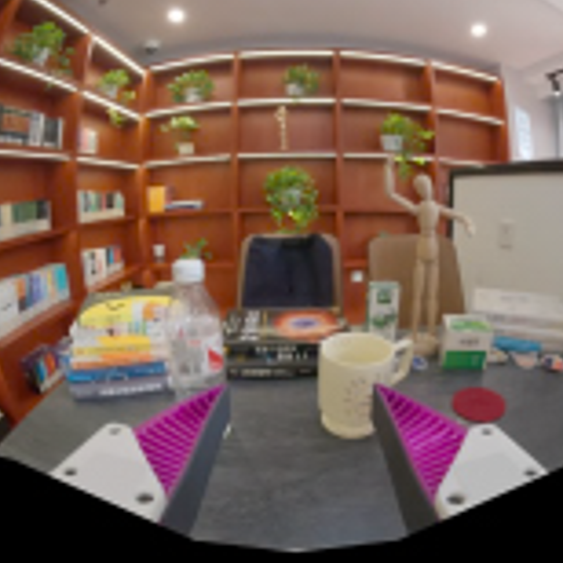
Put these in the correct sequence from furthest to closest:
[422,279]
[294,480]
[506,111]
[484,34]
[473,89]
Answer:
[473,89] → [506,111] → [484,34] → [422,279] → [294,480]

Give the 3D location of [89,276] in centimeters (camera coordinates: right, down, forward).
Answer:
(-136.0, -1.9, 197.0)

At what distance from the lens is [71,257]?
1706mm

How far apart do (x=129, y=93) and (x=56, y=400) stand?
2411 mm

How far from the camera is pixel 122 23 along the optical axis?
1.49 metres

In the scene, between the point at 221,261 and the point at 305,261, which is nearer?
the point at 305,261

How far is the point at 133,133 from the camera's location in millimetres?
2332

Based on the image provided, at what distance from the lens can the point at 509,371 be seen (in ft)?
1.43

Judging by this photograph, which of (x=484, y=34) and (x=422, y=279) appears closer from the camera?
(x=422, y=279)

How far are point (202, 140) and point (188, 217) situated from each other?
2.168 ft

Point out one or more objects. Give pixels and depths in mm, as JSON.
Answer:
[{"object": "small red dish", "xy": [480, 407], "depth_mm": 363}, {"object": "pale translucent jug", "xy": [356, 382], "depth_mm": 326}, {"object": "wooden mannequin", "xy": [429, 239], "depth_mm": 504}, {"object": "table", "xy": [272, 477], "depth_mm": 298}, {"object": "chair", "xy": [286, 272], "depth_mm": 1154}]

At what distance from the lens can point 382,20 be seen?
5.345 feet

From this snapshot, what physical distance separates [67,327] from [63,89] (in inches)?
60.79

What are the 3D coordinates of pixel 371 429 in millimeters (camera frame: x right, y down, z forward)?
(106, 181, 347)

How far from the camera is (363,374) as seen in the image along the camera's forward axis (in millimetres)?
323

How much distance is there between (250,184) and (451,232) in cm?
162.9

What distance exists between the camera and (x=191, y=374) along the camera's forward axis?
320mm

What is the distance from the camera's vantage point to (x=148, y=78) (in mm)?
2164
